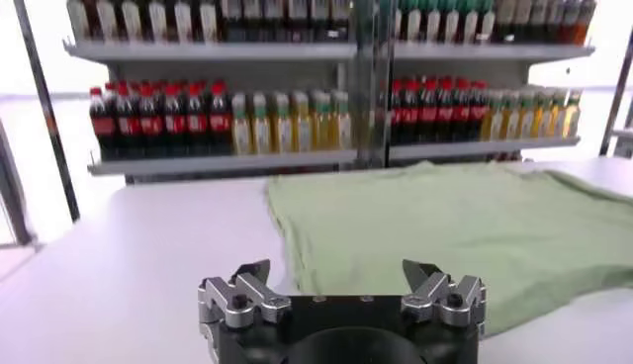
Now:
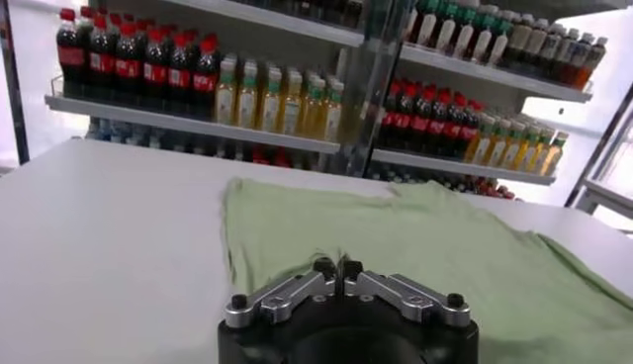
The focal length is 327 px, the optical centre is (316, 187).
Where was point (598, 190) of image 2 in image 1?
[631, 136]
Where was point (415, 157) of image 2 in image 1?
[432, 147]
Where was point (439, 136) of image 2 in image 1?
[450, 122]
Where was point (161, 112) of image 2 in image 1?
[187, 157]
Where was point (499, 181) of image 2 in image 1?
[523, 153]
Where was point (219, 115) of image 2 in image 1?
[238, 148]
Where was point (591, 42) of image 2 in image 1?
out of view
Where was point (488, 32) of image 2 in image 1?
[473, 13]
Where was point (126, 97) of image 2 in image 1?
[154, 151]
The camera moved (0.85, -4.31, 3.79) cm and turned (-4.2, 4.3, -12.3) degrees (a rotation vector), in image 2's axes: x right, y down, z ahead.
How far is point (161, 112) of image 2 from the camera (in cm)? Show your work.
Same point in image 1: (187, 157)
Lens distortion: small
Without the rotation = (187, 157) rotated by (4.2, -4.3, 12.3) degrees = (169, 101)
Parallax in y = 101 − 112 = -11 px
Pixels from centre = 101 − 187 = -86 px
Depth = (focal length × move down − pixels from centre × move ahead) ÷ parallax = (327 × (-4.31) − (-86) × 3.79) ÷ (-11) = (-1409.37 − (-325.94)) ÷ (-11) = -1083.43 ÷ (-11) = 98.5 cm
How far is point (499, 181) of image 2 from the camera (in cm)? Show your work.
Same point in image 1: (523, 153)
Lens distortion: small
Without the rotation = (523, 153) rotated by (4.2, -4.3, 12.3) degrees = (496, 172)
Parallax in y = 172 − 181 = -9 px, too small to triangulate
Estimated depth ≈ 183.3 cm
